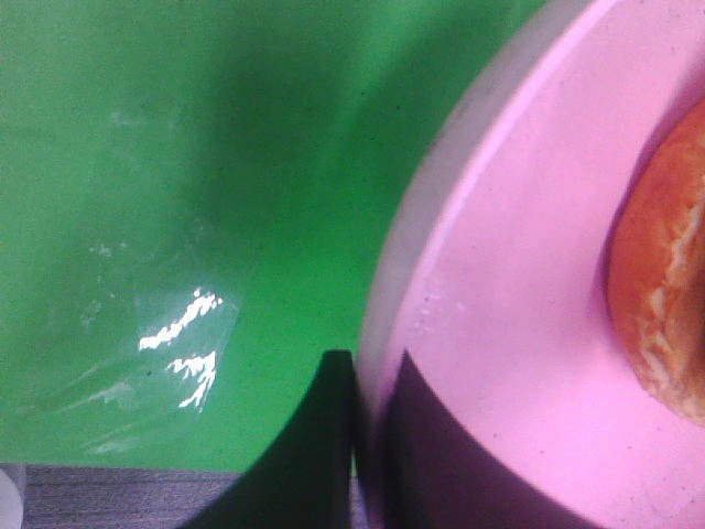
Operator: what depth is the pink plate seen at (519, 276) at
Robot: 0.120 meters
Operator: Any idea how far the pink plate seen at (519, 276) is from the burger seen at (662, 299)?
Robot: 0.035 meters
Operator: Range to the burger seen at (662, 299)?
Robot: 0.126 meters
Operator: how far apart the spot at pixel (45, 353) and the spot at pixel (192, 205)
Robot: 0.067 meters
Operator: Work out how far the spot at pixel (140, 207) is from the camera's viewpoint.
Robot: 0.181 meters
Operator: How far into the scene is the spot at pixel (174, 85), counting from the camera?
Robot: 0.175 meters
